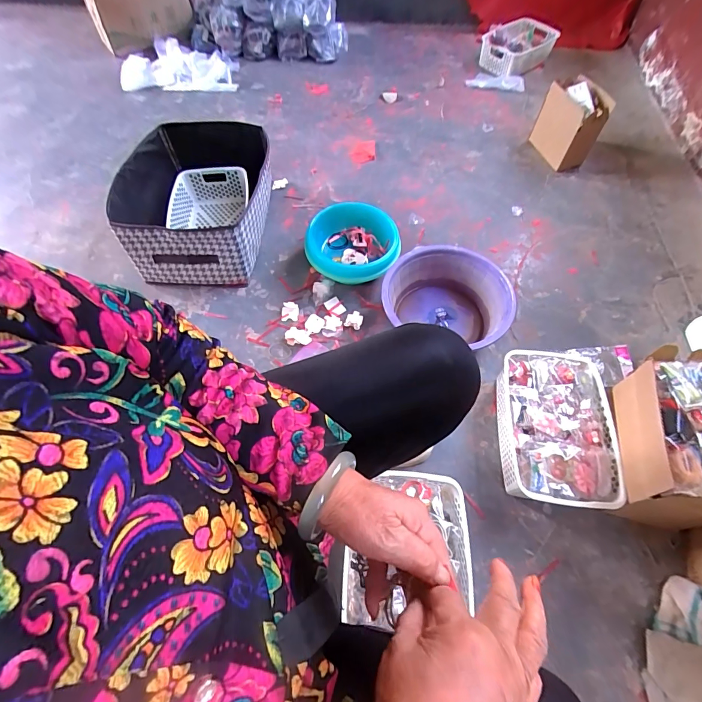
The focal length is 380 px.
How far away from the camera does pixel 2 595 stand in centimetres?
12.4

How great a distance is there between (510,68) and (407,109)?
0.41 meters

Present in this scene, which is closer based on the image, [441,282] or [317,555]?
[317,555]

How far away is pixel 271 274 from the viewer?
1.03m

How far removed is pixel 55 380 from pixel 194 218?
1.17 meters

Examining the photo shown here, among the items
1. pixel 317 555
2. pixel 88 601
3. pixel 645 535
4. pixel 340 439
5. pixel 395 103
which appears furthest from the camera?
pixel 395 103

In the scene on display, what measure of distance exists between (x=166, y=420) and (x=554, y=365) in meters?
0.76

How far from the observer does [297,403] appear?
351 millimetres

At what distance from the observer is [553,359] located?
78.7cm

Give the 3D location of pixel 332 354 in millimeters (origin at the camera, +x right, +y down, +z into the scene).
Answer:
(-19, 4, 403)

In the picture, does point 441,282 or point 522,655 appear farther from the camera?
point 441,282

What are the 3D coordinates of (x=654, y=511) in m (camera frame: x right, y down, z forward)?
(0.524, 0.277, 0.654)

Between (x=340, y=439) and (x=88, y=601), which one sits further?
(x=340, y=439)

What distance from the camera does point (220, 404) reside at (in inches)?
12.01

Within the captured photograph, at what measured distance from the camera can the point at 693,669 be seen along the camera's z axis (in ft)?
1.94

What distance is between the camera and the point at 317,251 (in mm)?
958

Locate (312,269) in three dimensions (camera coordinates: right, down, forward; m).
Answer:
(-0.103, -0.216, 1.010)

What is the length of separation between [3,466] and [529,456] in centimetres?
72.7

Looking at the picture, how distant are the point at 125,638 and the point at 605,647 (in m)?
0.81

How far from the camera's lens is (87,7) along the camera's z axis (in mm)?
1961

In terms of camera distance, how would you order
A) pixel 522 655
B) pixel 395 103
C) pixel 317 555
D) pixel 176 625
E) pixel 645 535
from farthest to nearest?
pixel 395 103 > pixel 645 535 > pixel 317 555 > pixel 522 655 > pixel 176 625

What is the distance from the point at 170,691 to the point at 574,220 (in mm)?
1305

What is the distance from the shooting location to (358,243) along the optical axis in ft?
3.32
